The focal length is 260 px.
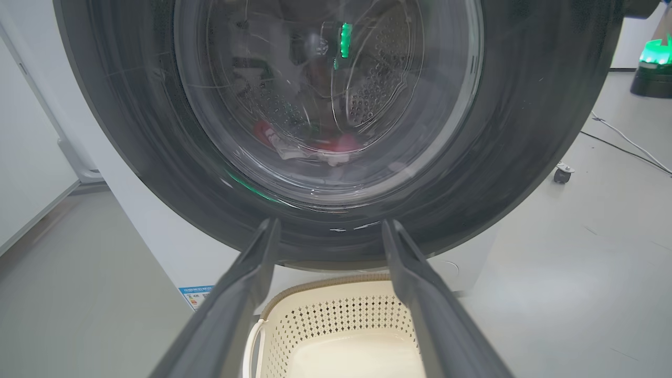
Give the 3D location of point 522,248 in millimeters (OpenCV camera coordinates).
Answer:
(498, 116, 668)

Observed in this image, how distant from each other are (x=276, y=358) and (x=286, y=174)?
0.965 feet

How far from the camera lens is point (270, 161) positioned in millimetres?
359

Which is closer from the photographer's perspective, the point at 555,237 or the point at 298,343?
the point at 298,343

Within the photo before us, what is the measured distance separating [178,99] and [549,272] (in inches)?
31.97

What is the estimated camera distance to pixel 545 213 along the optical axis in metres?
0.776

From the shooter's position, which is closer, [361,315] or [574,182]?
[361,315]

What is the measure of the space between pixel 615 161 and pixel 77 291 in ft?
6.335

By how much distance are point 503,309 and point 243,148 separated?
1.945 ft

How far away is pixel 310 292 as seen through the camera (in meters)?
0.431

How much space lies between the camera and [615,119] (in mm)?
1392

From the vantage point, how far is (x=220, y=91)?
12.00 inches

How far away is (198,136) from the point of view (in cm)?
29.4

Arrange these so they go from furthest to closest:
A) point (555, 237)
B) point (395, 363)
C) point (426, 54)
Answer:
1. point (555, 237)
2. point (395, 363)
3. point (426, 54)

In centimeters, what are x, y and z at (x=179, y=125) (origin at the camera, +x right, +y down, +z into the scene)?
(-17.1, -8.7, 27.6)

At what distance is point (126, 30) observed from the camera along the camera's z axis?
0.212 m

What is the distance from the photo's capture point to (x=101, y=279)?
64.6 centimetres
